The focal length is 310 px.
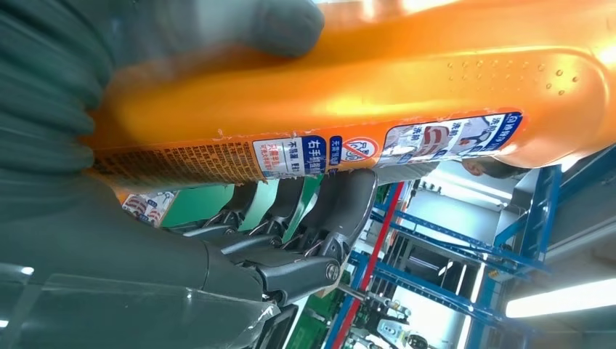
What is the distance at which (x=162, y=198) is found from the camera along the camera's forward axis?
293 mm
